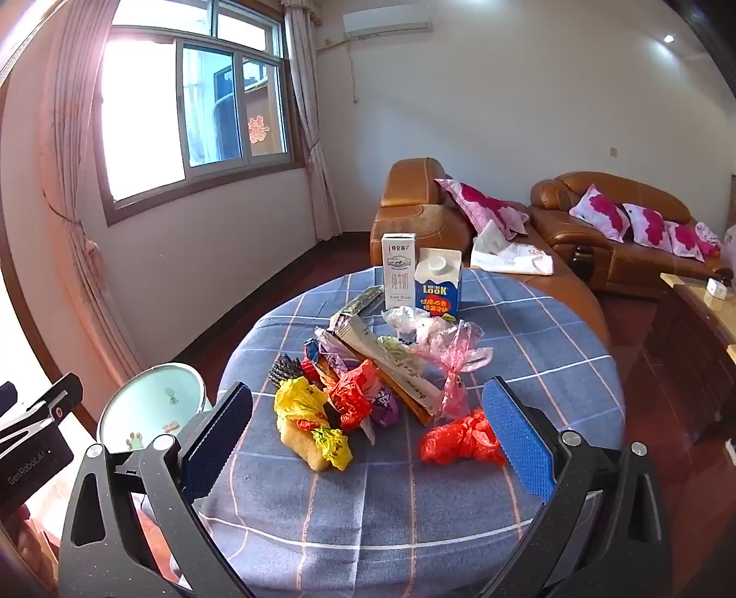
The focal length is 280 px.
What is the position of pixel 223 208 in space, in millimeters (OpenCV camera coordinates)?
(-854, -570, 1516)

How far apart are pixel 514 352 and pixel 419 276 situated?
0.190m

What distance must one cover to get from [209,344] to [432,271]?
4.858 feet

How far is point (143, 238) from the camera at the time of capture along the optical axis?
101.1 centimetres

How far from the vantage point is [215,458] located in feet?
0.238

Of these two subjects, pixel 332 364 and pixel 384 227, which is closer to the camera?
pixel 332 364

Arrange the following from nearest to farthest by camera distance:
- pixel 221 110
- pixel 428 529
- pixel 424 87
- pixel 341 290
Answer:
pixel 428 529, pixel 341 290, pixel 221 110, pixel 424 87

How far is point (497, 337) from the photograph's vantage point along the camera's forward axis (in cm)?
39.9

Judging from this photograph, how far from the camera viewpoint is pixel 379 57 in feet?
6.380

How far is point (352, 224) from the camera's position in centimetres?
281.9

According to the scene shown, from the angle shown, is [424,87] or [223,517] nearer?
[223,517]

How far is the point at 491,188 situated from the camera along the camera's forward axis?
90.65 inches

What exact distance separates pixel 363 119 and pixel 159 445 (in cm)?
284.9

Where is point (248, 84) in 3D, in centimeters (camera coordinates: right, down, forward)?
(-91.3, -171.5, 161.3)

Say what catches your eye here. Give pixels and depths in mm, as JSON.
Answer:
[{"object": "pale green bin", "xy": [152, 405], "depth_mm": 402}, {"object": "red bag", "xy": [461, 442], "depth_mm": 224}, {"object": "round worktop", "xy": [552, 349], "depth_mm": 347}, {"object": "yellow bag", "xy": [304, 405], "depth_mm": 253}]

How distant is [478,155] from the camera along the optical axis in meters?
2.195

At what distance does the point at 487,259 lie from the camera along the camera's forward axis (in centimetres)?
117.9

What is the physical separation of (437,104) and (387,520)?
2.804 metres
